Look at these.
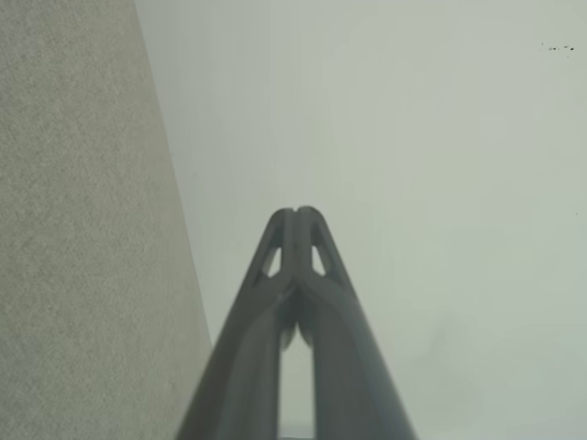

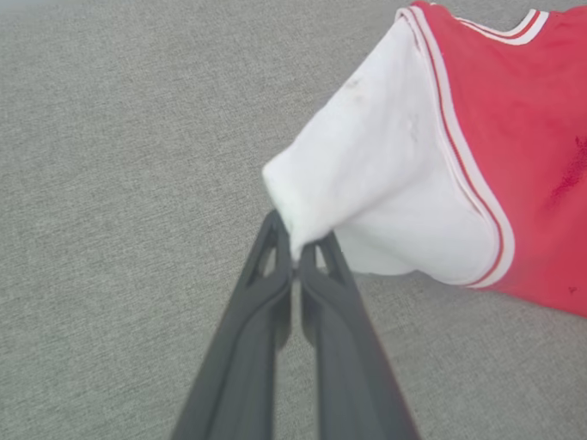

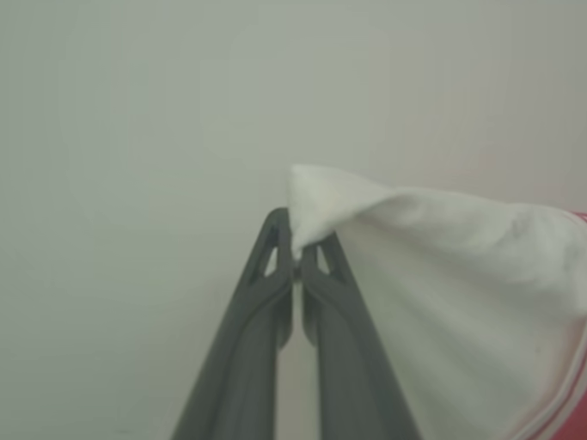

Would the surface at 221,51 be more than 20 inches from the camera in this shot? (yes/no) No
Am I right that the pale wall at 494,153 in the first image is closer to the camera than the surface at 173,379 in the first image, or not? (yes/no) No
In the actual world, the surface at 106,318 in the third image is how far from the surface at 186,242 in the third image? 2.5 inches
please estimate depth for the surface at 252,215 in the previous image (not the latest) 9.4 inches
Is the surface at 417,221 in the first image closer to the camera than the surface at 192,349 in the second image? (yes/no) No
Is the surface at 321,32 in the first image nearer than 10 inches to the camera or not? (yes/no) No
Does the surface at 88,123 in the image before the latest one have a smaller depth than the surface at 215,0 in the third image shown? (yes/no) No
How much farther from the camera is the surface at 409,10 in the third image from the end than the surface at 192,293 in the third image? 10.5 inches
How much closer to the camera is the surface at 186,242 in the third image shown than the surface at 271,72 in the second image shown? 1.6 inches
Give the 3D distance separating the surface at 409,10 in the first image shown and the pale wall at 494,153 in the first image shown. 10.0 inches
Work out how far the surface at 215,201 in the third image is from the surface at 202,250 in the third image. 1.2 inches
